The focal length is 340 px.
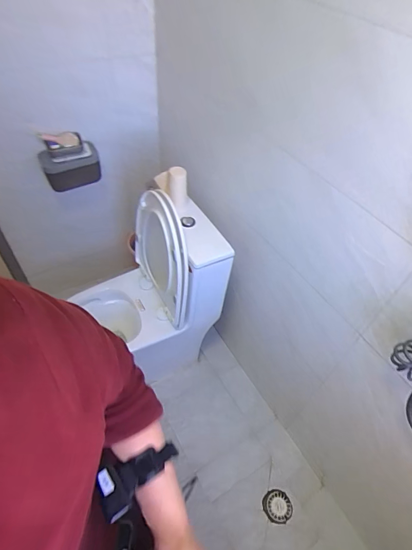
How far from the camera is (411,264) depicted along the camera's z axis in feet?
2.286

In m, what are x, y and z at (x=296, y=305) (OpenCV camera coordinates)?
(0.307, 0.103, 1.149)

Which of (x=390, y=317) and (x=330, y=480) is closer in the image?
(x=390, y=317)

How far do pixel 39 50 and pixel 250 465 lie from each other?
5.517 ft

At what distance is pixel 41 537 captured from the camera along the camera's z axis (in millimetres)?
220

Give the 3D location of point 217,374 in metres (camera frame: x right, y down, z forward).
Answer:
(0.055, 0.472, 1.612)

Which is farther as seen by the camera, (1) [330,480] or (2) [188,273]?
(1) [330,480]

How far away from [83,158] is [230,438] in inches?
50.05

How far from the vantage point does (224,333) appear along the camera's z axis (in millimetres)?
1581

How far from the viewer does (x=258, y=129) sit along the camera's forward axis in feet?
3.936

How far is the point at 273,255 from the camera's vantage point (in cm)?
117.4

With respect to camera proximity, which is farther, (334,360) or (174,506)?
(334,360)

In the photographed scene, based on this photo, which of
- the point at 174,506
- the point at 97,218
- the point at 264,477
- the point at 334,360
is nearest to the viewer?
the point at 174,506

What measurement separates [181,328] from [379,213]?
0.783m

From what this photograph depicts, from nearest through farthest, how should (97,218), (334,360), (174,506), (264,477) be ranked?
(174,506) < (334,360) < (264,477) < (97,218)

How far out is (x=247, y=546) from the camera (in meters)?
1.209

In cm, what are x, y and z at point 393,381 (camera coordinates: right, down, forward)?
(47.0, 26.5, 84.9)

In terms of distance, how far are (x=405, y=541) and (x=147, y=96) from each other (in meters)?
1.800

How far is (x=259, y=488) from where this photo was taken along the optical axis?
1.323 m

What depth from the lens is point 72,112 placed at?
1246 mm

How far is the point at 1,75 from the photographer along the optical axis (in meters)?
1.071

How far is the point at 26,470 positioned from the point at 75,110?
1324 millimetres

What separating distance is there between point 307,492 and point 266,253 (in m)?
0.944
